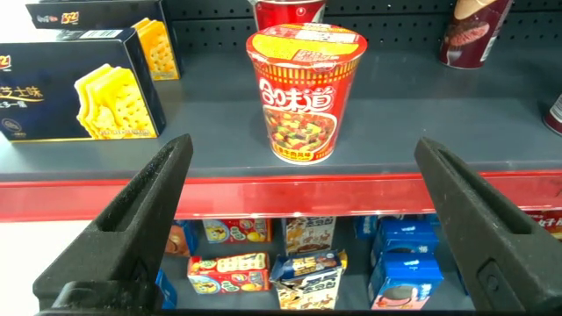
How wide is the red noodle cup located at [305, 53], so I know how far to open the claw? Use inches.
roughly 2.8in

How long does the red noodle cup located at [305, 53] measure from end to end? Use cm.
Maybe 11.1cm.

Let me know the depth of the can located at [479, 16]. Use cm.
Close to 36.0cm.

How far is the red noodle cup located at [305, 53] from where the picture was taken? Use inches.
About 7.9in.

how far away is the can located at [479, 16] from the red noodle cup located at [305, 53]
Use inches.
Looks like 11.8in.

